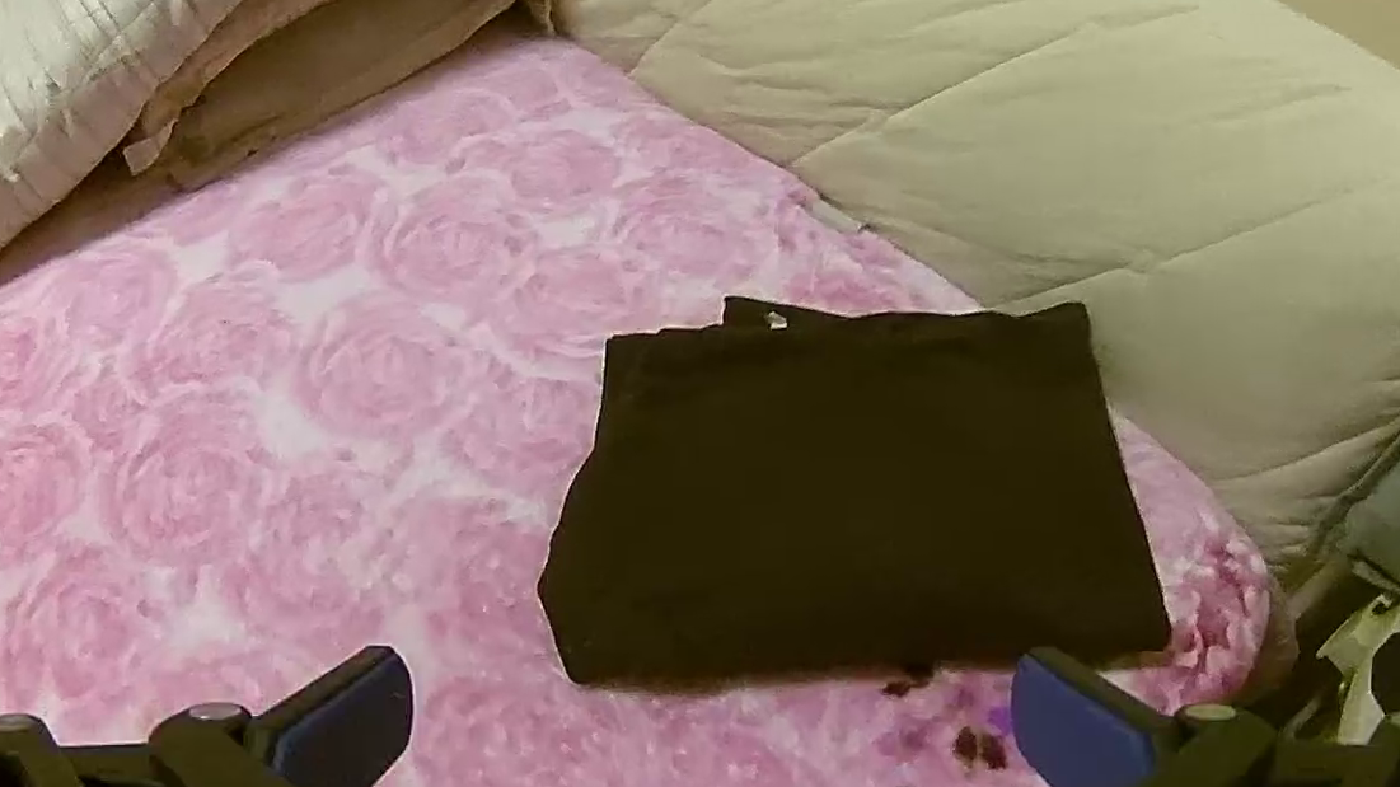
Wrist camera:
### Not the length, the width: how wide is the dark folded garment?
Approx. 32.3 centimeters.

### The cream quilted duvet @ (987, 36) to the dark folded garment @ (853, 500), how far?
Approx. 32.5 centimeters.

